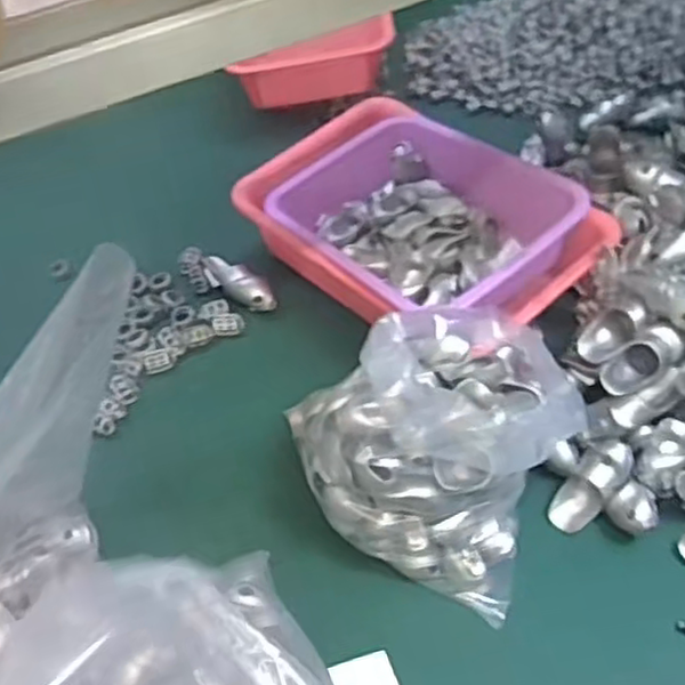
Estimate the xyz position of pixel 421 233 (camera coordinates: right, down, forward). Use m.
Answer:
(0.083, -0.114, 0.880)

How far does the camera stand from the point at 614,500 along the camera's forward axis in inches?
28.01

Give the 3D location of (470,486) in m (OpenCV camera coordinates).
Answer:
(0.100, 0.114, 0.621)

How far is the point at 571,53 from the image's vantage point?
1.145 meters

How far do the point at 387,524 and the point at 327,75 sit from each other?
637 millimetres

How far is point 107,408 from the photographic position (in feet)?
2.590

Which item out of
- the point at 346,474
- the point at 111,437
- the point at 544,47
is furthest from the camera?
the point at 544,47

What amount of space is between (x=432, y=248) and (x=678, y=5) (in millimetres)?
577

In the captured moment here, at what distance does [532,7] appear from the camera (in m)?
1.181

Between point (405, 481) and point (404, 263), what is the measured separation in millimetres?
301

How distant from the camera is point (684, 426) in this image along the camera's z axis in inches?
28.76

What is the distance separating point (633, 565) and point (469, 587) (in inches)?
5.79

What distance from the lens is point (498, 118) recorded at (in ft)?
3.655

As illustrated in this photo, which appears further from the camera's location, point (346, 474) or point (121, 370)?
point (121, 370)

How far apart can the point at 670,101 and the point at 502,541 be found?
698 mm

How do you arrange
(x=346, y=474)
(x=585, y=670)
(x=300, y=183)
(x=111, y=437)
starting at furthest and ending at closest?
(x=300, y=183) → (x=111, y=437) → (x=585, y=670) → (x=346, y=474)

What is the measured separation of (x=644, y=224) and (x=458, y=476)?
36.5 centimetres

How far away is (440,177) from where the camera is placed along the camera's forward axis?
93.0cm

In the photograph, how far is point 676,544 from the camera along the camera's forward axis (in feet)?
2.300

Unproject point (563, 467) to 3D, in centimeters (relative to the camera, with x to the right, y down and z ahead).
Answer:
(20.1, 11.6, 73.5)

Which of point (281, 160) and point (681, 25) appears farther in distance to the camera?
point (681, 25)

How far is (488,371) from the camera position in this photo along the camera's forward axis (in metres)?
0.683

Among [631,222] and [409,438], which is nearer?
[409,438]
